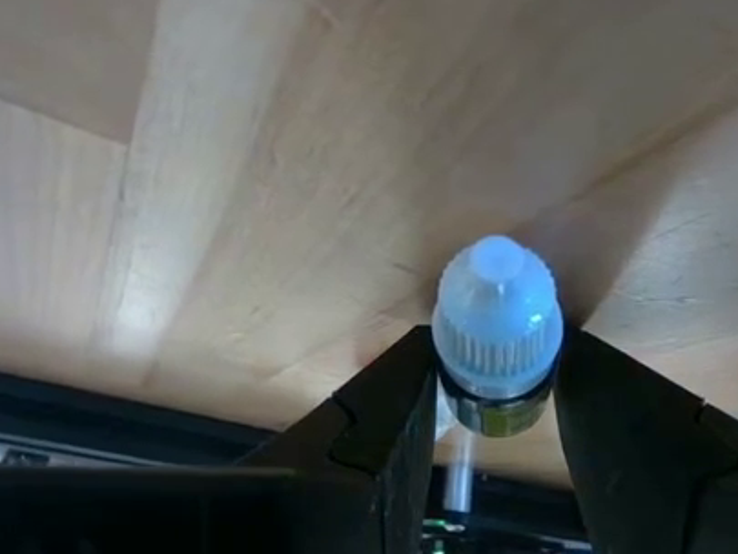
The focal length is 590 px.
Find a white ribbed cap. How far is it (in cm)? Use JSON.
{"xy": [498, 323], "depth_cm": 8.2}
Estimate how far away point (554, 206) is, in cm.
6.8
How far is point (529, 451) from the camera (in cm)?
21.9
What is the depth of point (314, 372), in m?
0.14
